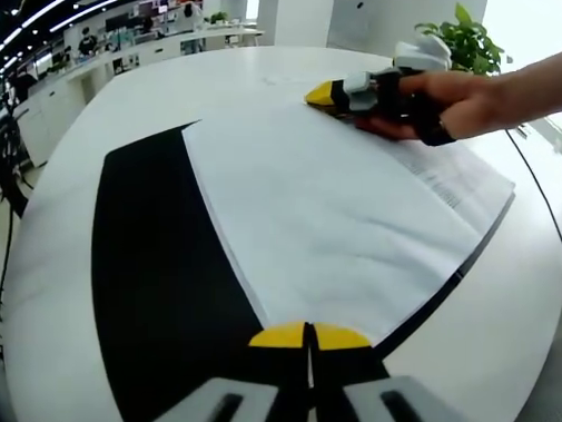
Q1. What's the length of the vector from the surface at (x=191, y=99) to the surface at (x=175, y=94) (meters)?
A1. About 0.069 meters apart.

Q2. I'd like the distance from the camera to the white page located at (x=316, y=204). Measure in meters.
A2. Close to 0.183 meters.

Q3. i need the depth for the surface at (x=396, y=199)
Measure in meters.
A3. The surface at (x=396, y=199) sits about 0.186 meters away.

